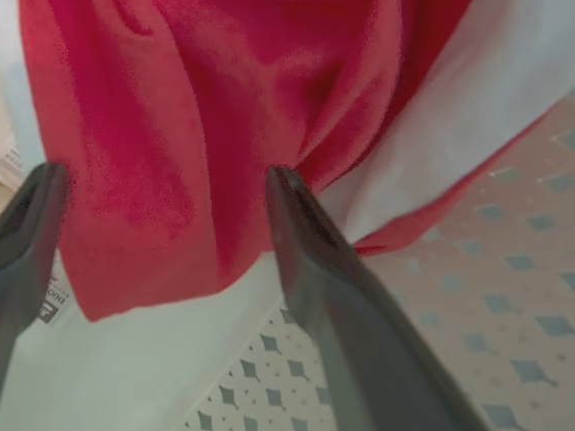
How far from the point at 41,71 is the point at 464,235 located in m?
0.14

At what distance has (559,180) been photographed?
168 mm

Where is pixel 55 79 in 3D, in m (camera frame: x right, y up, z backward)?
(-0.051, 0.030, -0.103)

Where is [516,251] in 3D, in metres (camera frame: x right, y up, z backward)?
(0.066, -0.010, -0.171)

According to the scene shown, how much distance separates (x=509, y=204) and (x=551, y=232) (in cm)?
1.6

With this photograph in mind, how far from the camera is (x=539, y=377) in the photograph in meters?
0.15

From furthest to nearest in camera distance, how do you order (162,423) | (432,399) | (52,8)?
(162,423) > (52,8) > (432,399)

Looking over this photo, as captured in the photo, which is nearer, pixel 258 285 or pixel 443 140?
pixel 443 140

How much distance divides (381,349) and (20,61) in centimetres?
8.9

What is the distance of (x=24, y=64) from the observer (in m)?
0.10

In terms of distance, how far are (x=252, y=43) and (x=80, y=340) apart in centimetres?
14.8

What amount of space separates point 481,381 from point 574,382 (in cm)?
2.2

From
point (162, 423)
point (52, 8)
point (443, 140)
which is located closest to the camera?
point (52, 8)

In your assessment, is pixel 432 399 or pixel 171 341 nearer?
pixel 432 399

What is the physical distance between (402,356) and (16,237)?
0.198 feet

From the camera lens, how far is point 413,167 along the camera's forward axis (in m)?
0.14

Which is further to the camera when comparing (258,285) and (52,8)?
(258,285)

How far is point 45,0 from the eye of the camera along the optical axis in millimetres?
100

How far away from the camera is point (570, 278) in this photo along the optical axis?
0.16 m

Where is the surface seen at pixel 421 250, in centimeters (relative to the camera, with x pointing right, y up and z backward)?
(4.5, -1.1, -19.3)

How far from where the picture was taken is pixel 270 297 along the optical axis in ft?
0.74

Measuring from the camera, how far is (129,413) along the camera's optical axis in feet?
0.70

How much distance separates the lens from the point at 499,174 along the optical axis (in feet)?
0.60
